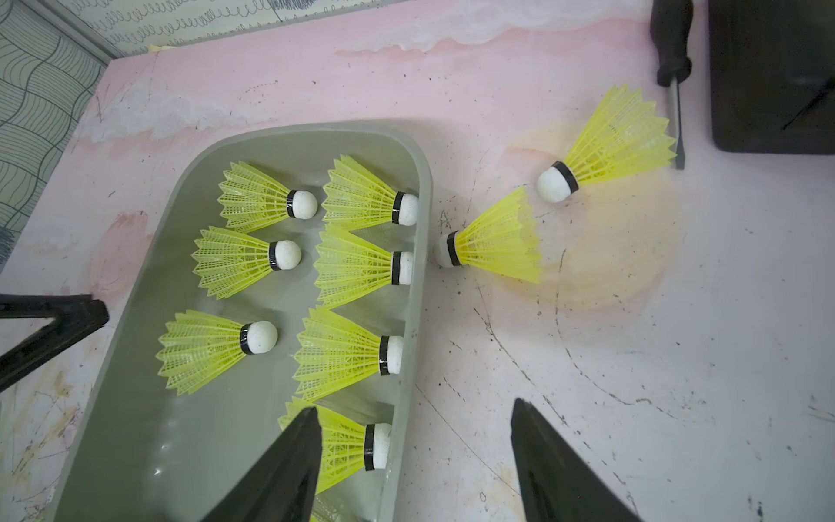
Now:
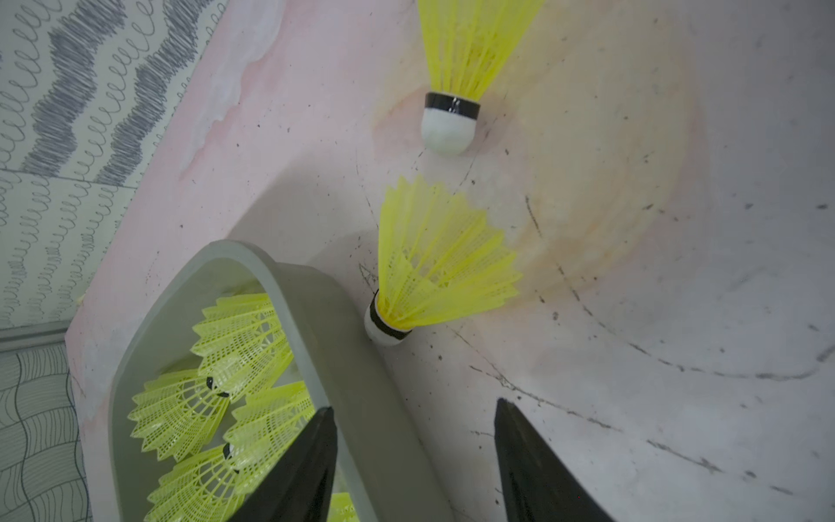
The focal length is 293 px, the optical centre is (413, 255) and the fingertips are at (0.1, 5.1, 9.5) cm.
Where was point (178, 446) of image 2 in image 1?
[236, 217]
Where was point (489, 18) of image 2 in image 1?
[616, 159]
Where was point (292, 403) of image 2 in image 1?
[371, 257]
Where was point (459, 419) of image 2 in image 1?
[448, 330]
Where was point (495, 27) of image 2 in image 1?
[615, 164]
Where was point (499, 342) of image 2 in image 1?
[500, 307]
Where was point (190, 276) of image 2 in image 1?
[358, 132]
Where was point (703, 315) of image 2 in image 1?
[606, 356]
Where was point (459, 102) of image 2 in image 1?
[572, 179]
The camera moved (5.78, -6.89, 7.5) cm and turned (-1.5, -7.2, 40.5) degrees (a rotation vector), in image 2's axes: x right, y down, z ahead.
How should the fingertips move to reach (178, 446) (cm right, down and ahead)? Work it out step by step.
Same point in image 1: (236, 217)
Lens distortion: small, but non-square pixels can throw off triangulation
Depth ~ 21.5 cm
Right of the camera ~ -17.3 cm
Down from the camera ~ 13.2 cm
Offset = (right, down, depth) - fingertips = (-17.3, 13.2, 21.5) - (0.1, 5.1, 9.5) = (-17.4, 8.1, 12.0) cm
Between the fingers? no
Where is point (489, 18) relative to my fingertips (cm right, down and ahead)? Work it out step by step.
Same point in image 1: (616, 159)
Lens distortion: small, but non-square pixels can throw off triangulation
Depth ~ 10.6 cm
Right of the camera ~ 2.8 cm
Down from the camera ~ -8.0 cm
Offset = (right, down, depth) - fingertips = (2.8, -8.0, 10.6) - (0.1, 5.1, 9.5) = (2.7, -13.1, 1.1) cm
Between the fingers? no
